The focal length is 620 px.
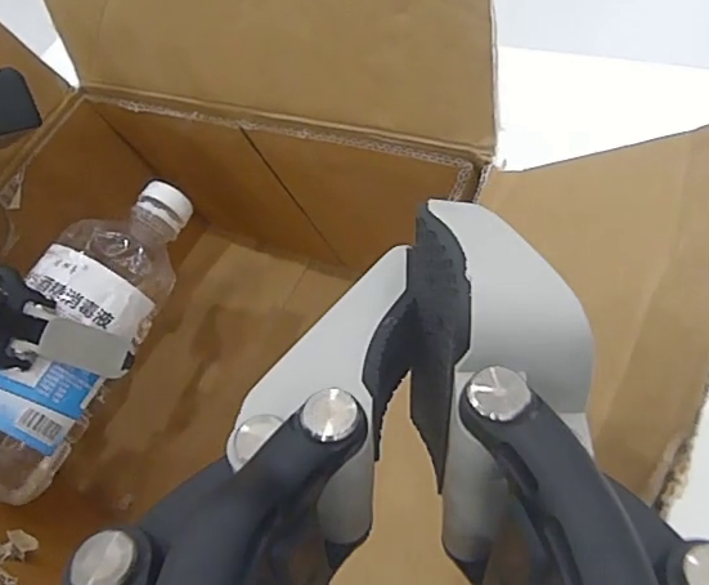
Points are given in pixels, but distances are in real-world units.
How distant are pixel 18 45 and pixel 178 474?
298 millimetres

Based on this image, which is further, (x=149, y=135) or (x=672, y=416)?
(x=149, y=135)

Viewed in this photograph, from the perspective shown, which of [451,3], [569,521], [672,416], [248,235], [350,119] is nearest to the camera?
[569,521]

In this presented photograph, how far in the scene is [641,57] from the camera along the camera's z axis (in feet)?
3.969

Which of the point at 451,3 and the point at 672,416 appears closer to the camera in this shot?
the point at 672,416

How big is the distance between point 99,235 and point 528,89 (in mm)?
326

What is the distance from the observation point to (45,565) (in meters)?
0.287

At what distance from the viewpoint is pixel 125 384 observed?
0.495m

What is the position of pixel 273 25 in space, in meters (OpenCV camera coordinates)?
(-0.040, -0.123, 0.286)

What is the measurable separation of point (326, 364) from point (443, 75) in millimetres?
181

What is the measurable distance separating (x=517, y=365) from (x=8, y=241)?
0.413 meters

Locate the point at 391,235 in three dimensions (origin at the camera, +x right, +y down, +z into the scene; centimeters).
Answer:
(2.0, -3.3, 37.1)

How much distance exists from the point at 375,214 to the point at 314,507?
283 mm

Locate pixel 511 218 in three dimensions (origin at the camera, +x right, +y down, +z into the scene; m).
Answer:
(0.056, -0.026, 0.223)

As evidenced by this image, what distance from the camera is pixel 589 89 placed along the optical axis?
1.465 ft

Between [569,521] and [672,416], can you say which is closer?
[569,521]

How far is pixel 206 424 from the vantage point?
451 millimetres

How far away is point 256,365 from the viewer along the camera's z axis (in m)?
0.456

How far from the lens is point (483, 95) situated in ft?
0.786

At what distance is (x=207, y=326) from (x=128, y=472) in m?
0.114

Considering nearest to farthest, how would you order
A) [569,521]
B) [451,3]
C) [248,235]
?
[569,521]
[451,3]
[248,235]

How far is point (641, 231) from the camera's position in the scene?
0.169m

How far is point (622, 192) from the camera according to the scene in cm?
18.5
